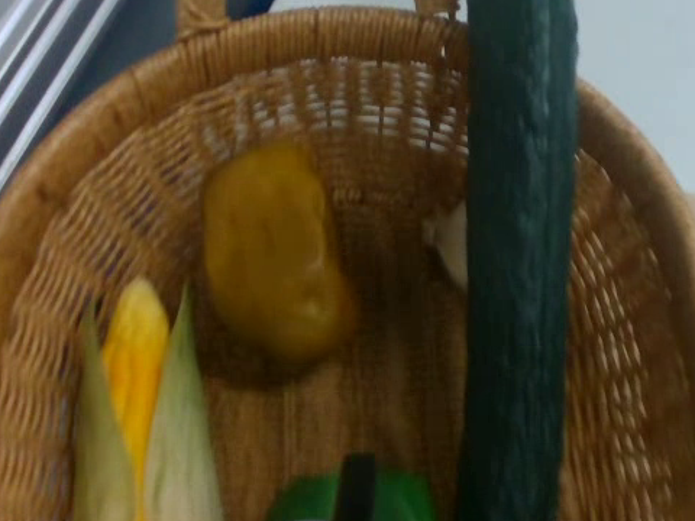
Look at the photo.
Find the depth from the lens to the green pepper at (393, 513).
0.319 m.
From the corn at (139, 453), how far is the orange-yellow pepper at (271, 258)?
0.085 m.
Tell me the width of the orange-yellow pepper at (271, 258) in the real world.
0.051 m.
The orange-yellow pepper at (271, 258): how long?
0.084 m.
